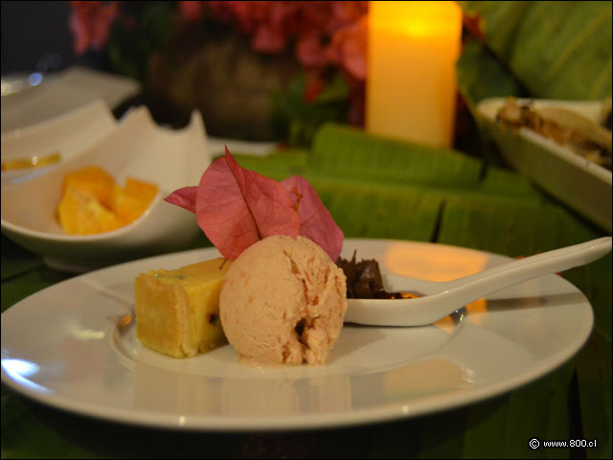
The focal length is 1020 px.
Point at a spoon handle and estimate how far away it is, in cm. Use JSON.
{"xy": [527, 269], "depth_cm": 45.6}
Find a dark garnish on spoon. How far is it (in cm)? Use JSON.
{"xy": [367, 281], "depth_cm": 47.7}
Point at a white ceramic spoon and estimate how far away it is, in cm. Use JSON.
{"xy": [465, 287], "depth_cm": 46.2}
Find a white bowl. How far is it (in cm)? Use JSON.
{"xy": [555, 160], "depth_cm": 59.6}
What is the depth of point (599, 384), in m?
0.463
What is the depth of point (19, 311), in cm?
44.6
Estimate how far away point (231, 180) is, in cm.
45.1
